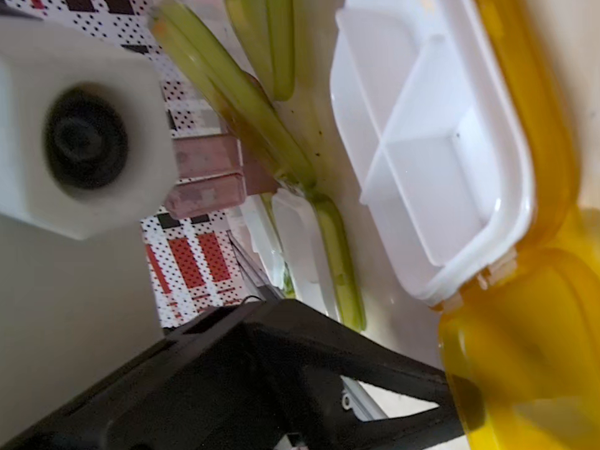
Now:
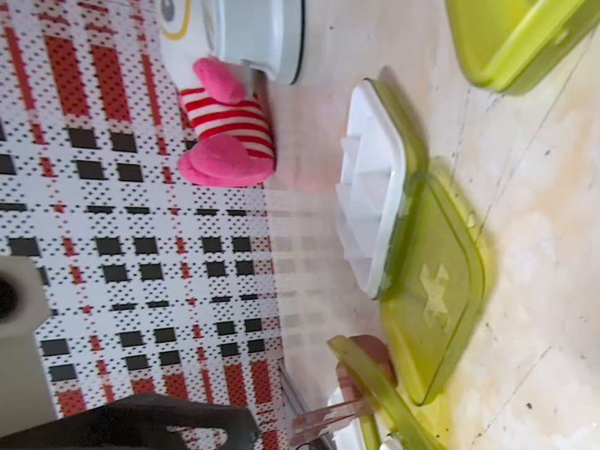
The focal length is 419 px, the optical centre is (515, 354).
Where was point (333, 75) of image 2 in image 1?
out of view
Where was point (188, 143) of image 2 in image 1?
out of view
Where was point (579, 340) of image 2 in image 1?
out of view
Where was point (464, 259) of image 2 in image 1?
out of view
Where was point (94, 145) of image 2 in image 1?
out of view
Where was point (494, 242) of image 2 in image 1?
out of view
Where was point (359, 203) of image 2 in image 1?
out of view
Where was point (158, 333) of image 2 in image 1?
hidden
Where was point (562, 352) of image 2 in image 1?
out of view
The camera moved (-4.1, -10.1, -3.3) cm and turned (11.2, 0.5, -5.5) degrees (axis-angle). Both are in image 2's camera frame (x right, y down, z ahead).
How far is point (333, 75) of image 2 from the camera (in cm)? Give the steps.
Match in image 1: out of view, so can't triangulate
Estimated depth ≈ 28.4 cm
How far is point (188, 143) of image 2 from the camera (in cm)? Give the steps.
Match in image 1: out of view, so can't triangulate
Estimated depth ≈ 52.4 cm
